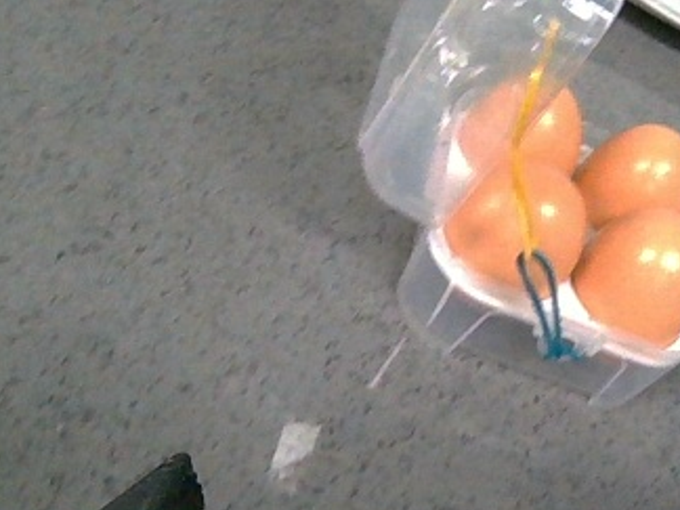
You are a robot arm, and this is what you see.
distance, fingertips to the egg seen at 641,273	16 centimeters.
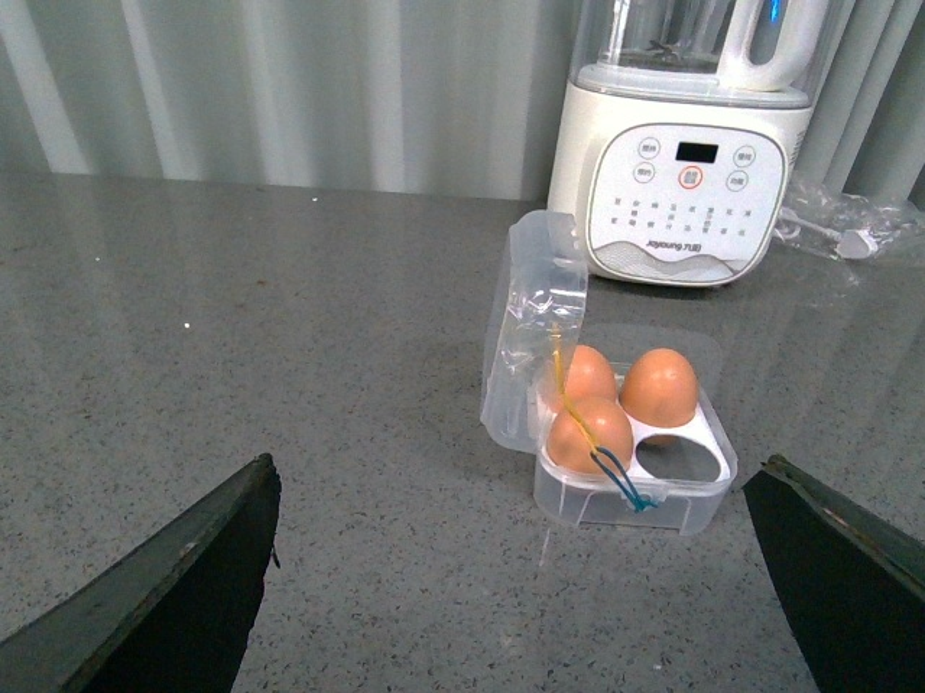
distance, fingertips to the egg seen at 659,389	23 centimeters.
